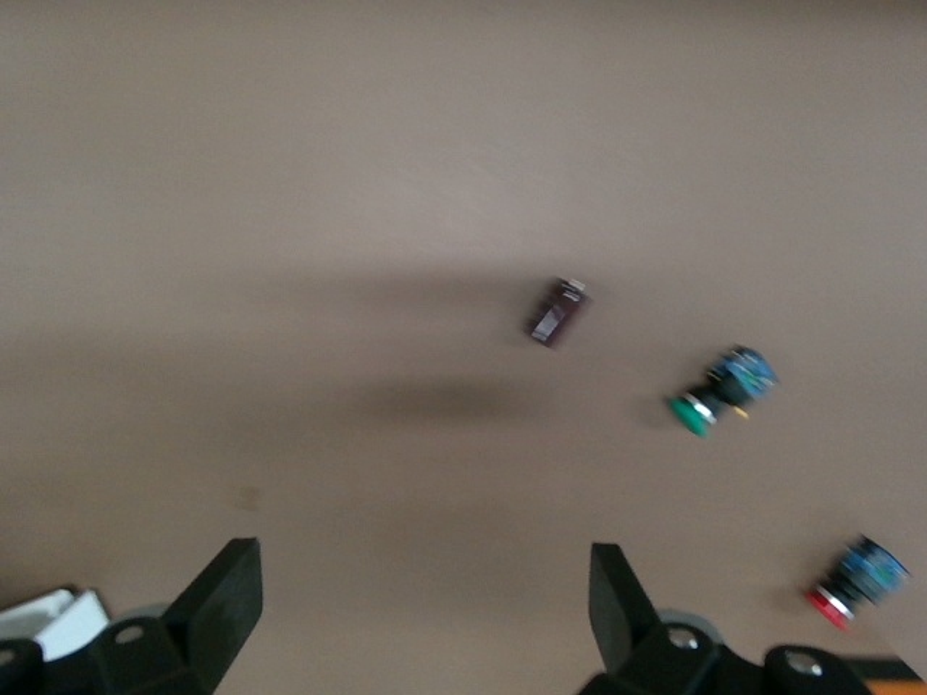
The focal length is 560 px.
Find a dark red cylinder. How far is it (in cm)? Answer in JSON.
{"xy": [558, 310], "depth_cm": 44.3}
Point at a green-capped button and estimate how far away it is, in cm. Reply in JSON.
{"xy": [717, 393], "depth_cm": 45.7}
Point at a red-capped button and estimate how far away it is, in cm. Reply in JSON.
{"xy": [855, 581], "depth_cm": 48.6}
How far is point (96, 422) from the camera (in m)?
0.484
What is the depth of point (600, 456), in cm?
48.9
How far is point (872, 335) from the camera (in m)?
0.468
